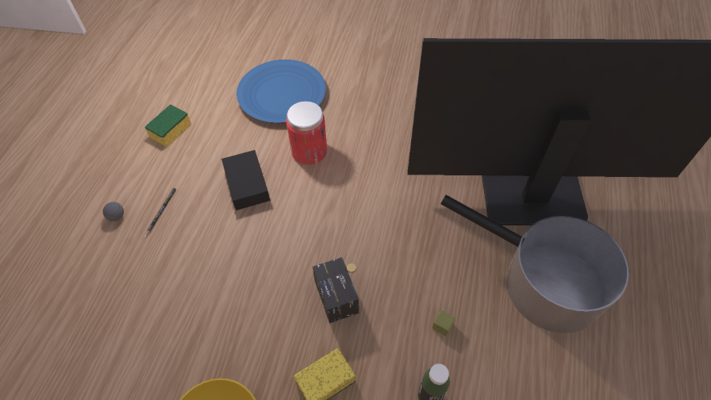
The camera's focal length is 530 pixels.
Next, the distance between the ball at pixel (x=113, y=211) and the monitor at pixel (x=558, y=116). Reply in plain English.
About 36.9 inches apart.
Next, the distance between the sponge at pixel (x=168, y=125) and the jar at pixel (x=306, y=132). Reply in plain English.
About 14.5 inches apart.
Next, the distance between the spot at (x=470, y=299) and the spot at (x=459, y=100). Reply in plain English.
About 15.7 inches apart.
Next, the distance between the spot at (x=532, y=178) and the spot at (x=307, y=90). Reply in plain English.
About 24.6 inches apart.
